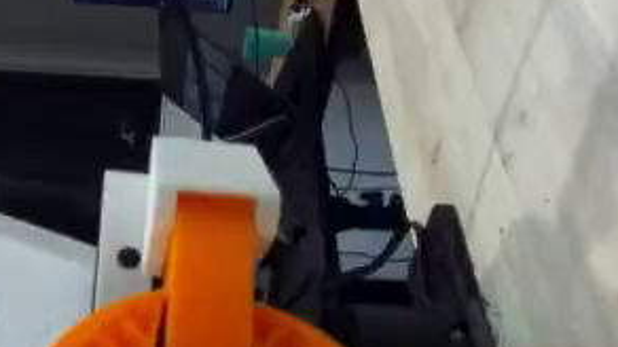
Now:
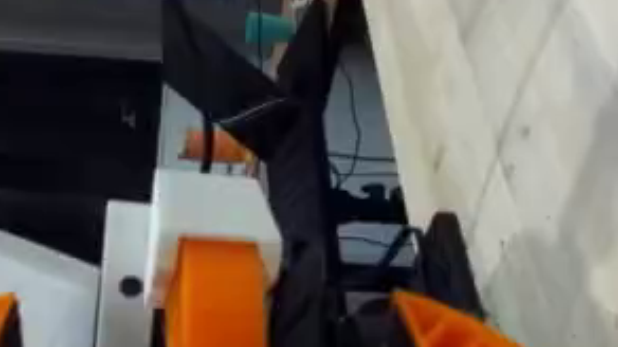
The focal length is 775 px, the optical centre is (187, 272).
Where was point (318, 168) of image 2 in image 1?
[317, 173]
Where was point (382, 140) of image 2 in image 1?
[379, 153]
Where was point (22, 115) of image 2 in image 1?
[21, 133]
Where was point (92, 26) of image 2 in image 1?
[90, 44]
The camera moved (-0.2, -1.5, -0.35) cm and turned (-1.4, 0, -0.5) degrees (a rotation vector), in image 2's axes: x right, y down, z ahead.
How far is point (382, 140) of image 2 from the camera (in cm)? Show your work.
Match in image 1: (379, 153)
Lens distortion: small
Corrected for the turn = (379, 153) rotated by (1.4, 0, 0.5) degrees = (381, 135)
Parallax in y = 135 − 140 = -5 px, too small to triangulate
Depth by eye ≈ 249.9 cm
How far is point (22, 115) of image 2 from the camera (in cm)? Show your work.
Match in image 1: (21, 133)
Lens distortion: small
Corrected for the turn = (21, 133) rotated by (1.4, 0, 0.5) degrees = (22, 112)
Parallax in y = 112 − 115 = -3 px, too small to triangulate
Depth by eye ≈ 355.9 cm
